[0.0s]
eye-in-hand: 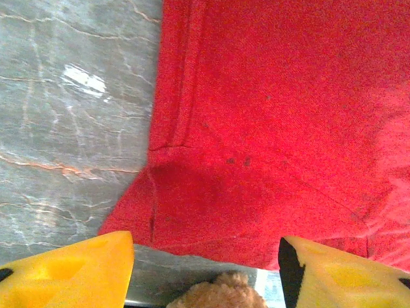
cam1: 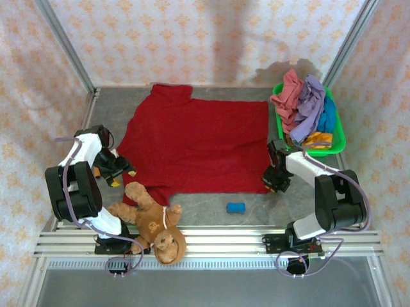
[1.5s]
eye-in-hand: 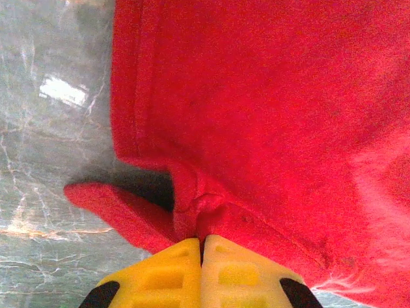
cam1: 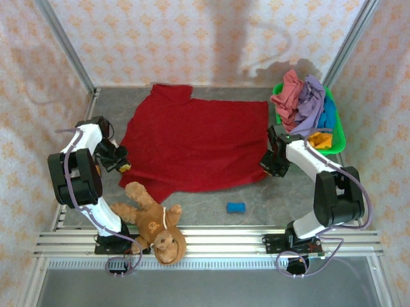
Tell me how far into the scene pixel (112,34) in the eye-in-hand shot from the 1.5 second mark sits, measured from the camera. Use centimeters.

9.2 cm

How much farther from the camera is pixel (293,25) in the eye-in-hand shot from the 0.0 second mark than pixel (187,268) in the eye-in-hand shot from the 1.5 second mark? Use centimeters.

3.2 cm

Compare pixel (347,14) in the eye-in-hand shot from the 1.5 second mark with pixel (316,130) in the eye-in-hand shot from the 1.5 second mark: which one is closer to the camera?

pixel (347,14) in the eye-in-hand shot from the 1.5 second mark

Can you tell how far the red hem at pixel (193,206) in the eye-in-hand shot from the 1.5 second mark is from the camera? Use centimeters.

13.9 cm

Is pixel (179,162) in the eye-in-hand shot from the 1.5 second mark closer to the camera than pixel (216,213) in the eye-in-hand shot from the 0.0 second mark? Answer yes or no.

yes

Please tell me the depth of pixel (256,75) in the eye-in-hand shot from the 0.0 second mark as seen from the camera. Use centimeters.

11.3 cm

